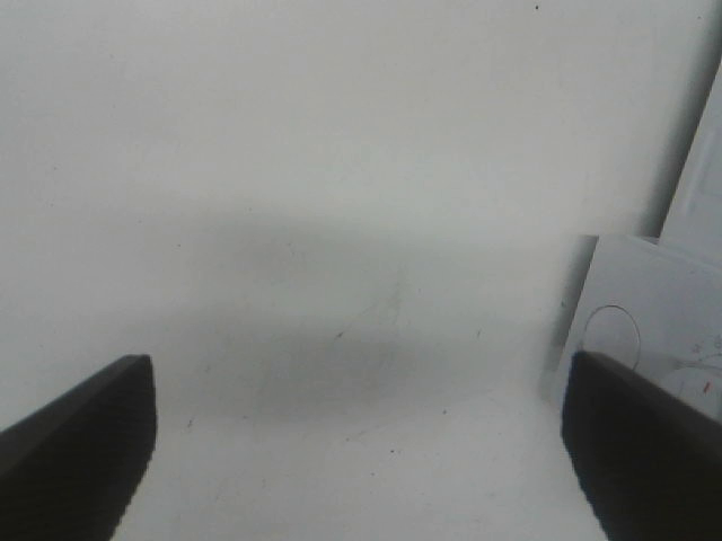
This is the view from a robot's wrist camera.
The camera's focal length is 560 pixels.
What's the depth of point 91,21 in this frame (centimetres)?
Somewhere near 21.4 cm.
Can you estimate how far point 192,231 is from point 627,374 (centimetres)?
Roughly 18.7 cm in a straight line.
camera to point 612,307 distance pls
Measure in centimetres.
The depth is 26.4 cm.
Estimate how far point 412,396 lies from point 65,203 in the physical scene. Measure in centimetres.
Straight line: 18.6 cm.
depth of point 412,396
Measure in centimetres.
Approximately 29.6 cm.
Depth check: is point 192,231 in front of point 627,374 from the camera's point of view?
No.
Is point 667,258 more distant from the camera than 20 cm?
Yes.
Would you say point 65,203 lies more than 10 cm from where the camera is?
Yes.
